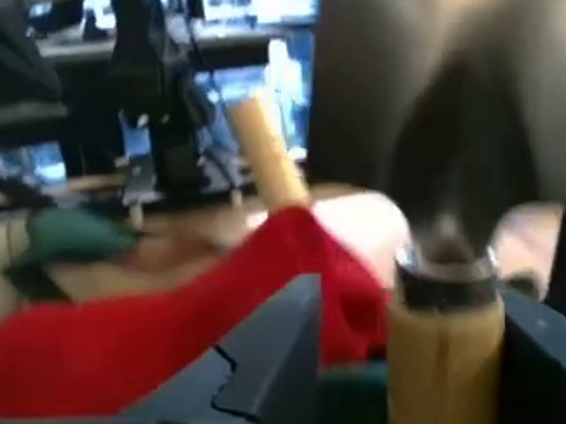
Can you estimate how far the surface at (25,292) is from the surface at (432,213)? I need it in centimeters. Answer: 16.7 centimeters
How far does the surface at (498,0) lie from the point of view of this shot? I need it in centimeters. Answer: 6.7 centimeters
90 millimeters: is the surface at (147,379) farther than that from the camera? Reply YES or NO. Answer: YES
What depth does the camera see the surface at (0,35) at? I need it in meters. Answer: 0.303 meters
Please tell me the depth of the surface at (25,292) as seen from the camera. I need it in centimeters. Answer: 20.0 centimeters
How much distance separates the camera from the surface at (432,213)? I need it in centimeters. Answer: 7.3 centimeters
